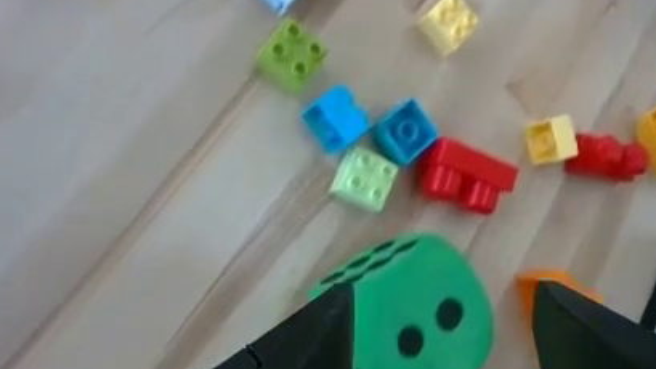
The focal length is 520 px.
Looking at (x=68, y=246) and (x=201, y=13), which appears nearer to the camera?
(x=68, y=246)

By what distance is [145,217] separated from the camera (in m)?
0.302

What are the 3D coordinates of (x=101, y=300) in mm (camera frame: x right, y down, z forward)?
(-118, 62, 290)

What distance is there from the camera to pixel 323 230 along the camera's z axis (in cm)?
33.4

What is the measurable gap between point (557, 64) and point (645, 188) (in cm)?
14.3

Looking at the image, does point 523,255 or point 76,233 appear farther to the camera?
point 523,255

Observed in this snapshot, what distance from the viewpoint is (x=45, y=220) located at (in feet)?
0.944

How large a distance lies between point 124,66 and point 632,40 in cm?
42.1

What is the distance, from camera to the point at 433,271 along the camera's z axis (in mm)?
271

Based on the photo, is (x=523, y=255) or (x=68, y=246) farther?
(x=523, y=255)

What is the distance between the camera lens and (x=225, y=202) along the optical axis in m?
0.317

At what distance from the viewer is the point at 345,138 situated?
313 mm

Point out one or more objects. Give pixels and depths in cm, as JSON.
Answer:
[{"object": "green die", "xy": [406, 318], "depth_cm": 26.0}]

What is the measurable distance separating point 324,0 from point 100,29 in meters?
0.135

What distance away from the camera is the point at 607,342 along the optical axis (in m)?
0.070

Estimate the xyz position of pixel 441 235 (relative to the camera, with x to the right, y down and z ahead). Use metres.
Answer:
(0.081, 0.036, 0.361)

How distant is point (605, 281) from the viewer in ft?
1.337

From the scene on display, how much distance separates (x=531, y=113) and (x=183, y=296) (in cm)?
28.8
